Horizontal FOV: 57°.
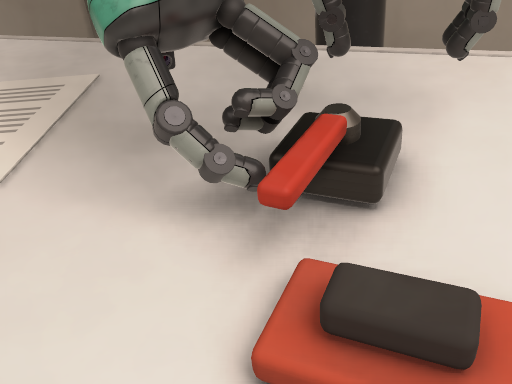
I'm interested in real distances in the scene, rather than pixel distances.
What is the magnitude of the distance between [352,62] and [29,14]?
8.056 ft

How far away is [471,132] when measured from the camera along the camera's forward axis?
1.123 ft

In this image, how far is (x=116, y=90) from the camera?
0.490 m

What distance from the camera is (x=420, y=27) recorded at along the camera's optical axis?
2.089 meters

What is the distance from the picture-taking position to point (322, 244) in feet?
0.829

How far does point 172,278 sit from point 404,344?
12.2cm

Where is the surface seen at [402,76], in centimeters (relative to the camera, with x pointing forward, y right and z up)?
(44.8, 13.9, 11.0)

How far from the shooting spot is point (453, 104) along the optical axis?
15.17 inches

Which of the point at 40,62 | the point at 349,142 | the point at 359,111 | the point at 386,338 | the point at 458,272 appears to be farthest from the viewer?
the point at 40,62

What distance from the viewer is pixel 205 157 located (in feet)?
0.851

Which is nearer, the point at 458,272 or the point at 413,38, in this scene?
the point at 458,272

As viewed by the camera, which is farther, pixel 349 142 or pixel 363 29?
pixel 363 29

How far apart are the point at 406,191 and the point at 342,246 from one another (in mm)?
66

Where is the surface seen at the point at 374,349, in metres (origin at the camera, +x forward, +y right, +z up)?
(0.174, 0.044, -0.058)

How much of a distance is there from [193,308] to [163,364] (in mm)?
32

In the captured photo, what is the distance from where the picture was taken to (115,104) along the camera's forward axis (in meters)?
0.456

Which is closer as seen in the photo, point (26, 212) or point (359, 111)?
point (26, 212)

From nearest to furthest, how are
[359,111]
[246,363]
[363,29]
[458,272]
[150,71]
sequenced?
[246,363] → [458,272] → [150,71] → [359,111] → [363,29]

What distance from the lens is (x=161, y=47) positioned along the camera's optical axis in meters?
0.286

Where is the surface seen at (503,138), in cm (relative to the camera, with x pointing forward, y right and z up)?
(33.1, 17.4, 3.8)

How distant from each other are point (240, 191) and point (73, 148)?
0.162 m

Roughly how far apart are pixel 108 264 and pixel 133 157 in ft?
0.404

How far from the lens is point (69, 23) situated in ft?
8.809
